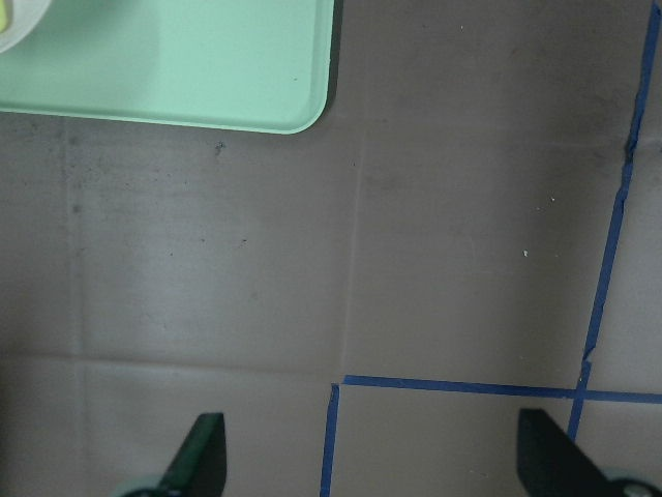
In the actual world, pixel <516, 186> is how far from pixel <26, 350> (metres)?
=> about 0.478 metres
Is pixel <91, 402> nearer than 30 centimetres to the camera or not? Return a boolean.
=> false
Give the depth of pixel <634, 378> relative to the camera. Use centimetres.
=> about 46.3 centimetres
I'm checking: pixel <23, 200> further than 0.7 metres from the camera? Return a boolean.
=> false
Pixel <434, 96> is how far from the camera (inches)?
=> about 15.9 inches
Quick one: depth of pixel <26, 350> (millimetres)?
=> about 451 millimetres
